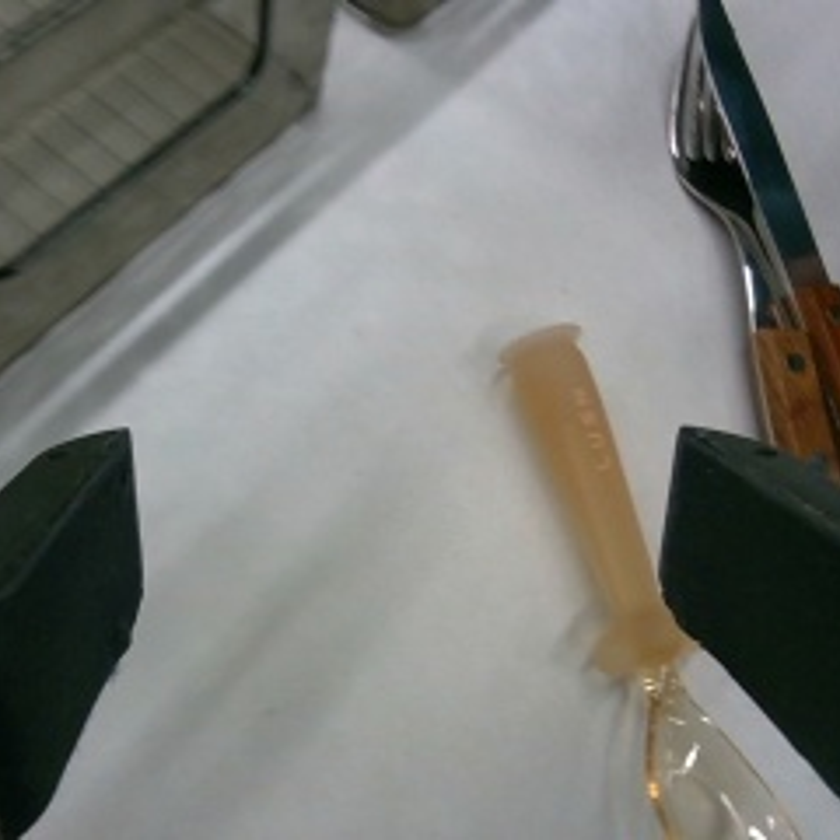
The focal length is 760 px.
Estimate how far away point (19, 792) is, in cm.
6.8
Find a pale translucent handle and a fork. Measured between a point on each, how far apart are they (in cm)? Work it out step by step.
Pale translucent handle: at (645, 638), depth: about 16.8 cm
Fork: at (705, 159), depth: about 22.6 cm
Offset in the image plane: about 13.3 cm
Depth offset = 22.6 - 16.8 = 5.8 cm
Distance = sqrt(offset in the image plane^2 + depth offset^2) = sqrt(13.3^2 + 5.8^2) = 14.5 cm
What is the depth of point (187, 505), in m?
0.171
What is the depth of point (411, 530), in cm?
17.6
